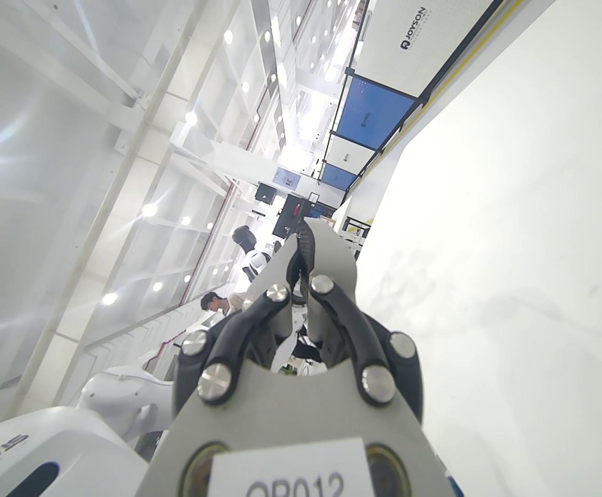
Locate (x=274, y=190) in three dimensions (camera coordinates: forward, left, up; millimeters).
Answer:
(4175, 789, 862)

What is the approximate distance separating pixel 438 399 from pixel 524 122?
33.5cm

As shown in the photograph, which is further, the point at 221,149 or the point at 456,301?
the point at 221,149

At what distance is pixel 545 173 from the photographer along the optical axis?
20.5 centimetres

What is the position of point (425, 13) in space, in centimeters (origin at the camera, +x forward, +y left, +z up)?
(159.0, -85.3, 167.6)

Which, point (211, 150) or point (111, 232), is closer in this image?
point (111, 232)

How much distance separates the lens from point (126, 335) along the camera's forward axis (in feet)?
12.795

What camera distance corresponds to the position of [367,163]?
3900 mm

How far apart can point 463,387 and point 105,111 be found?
4.288m

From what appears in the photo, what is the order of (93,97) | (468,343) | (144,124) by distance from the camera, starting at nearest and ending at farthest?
(468,343) < (93,97) < (144,124)

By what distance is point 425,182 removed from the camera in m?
0.438

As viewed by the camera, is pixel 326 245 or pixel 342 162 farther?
pixel 342 162

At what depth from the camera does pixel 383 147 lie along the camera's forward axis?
3330 millimetres

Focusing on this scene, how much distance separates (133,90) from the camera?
2944 mm

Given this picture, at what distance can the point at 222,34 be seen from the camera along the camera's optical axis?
3.326 meters

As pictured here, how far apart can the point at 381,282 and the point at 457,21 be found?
2.223 meters

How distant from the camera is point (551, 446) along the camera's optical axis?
0.132m

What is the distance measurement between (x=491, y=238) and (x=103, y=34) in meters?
4.248

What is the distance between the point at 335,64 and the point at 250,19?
2.154 m

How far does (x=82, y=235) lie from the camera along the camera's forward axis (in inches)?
121.15

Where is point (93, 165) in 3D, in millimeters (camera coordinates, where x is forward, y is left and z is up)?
(2892, 3052, 948)

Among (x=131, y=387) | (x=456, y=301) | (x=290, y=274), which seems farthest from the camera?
(x=131, y=387)

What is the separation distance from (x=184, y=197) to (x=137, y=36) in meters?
2.462
